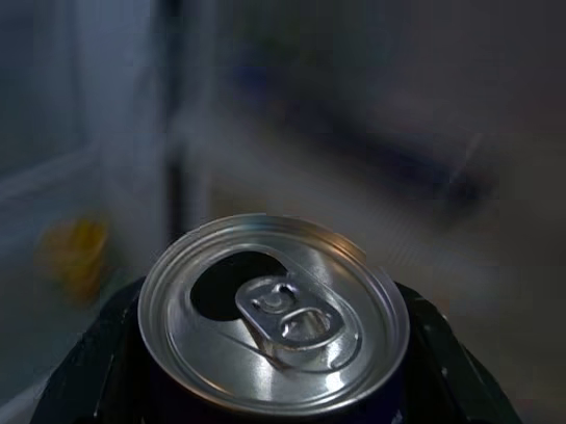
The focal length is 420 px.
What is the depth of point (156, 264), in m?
0.08
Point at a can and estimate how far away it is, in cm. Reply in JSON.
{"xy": [276, 335], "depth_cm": 7.3}
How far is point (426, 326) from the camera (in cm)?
7.7
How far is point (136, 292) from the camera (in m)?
0.09
